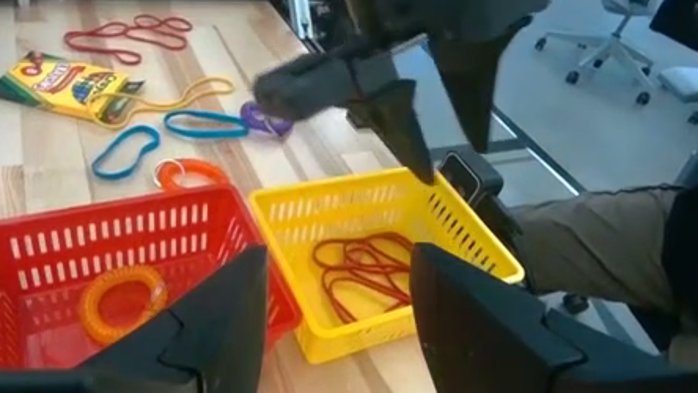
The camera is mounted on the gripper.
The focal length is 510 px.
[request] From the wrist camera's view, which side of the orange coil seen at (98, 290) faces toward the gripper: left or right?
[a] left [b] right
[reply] b
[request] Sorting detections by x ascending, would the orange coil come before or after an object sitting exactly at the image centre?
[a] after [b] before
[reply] b
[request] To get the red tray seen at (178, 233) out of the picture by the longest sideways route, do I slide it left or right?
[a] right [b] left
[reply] a
